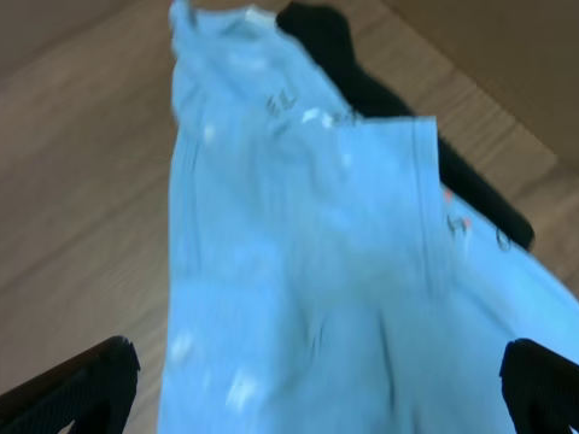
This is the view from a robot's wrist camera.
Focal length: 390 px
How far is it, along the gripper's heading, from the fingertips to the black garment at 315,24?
about 0.336 m
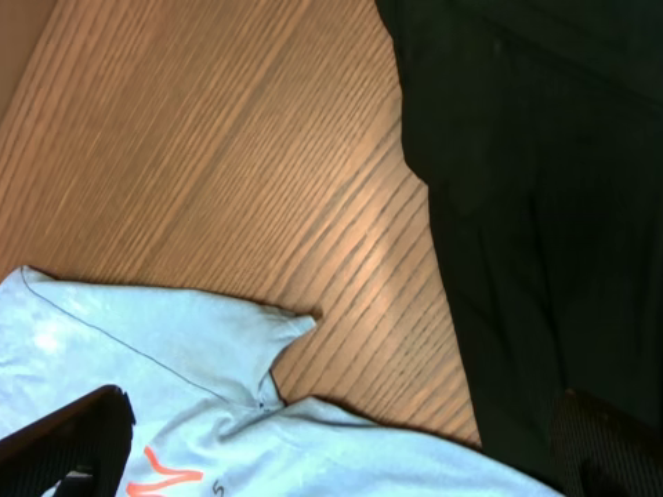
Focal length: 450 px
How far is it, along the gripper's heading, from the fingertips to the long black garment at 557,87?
about 0.191 m
